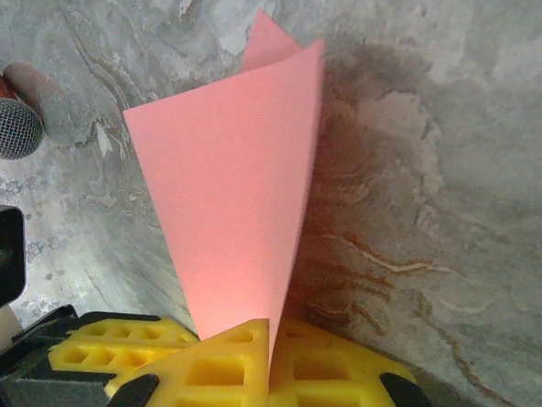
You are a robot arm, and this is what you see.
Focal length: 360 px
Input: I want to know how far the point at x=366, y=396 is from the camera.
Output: 5.8 cm.
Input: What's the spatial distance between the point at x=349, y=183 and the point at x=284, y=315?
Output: 4.7 cm.
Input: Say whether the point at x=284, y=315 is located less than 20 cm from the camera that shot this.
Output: Yep.
